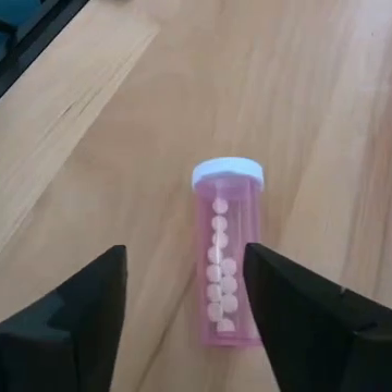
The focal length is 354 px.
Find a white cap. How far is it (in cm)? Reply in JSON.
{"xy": [228, 171], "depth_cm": 12.3}
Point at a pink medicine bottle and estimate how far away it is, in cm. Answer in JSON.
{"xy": [228, 267], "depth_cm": 12.8}
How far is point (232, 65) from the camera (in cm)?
17.8
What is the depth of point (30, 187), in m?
0.14
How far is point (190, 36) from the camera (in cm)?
18.5
